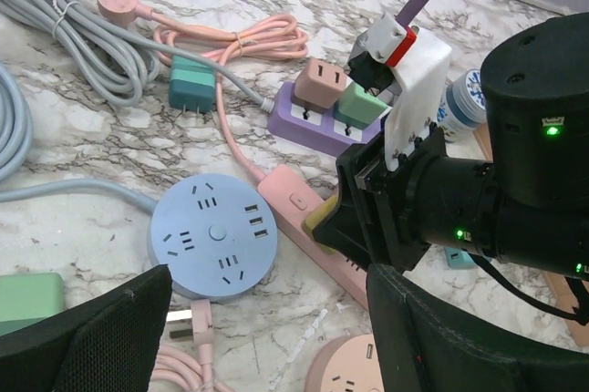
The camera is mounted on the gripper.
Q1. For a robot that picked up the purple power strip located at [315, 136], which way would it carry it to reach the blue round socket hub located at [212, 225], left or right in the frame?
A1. left

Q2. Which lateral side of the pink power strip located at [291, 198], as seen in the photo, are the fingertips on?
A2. left

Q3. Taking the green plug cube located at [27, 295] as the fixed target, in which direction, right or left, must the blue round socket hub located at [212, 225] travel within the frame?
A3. left

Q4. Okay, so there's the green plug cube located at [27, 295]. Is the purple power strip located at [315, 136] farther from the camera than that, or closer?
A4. farther

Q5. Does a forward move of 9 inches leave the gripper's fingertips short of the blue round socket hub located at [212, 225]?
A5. nope

